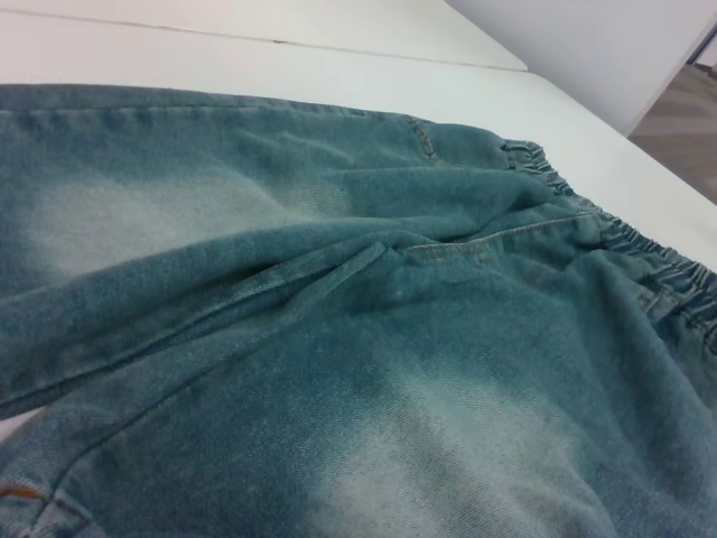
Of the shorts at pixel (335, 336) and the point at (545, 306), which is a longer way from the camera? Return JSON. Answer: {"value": "point at (545, 306)"}
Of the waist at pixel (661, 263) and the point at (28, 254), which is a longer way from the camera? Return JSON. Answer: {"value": "waist at pixel (661, 263)"}
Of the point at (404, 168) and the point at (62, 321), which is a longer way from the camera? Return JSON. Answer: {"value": "point at (404, 168)"}
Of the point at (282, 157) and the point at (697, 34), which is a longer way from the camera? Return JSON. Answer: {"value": "point at (697, 34)"}
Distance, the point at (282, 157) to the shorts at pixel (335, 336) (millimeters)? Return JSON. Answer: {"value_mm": 140}
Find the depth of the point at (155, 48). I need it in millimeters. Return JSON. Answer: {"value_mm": 446}
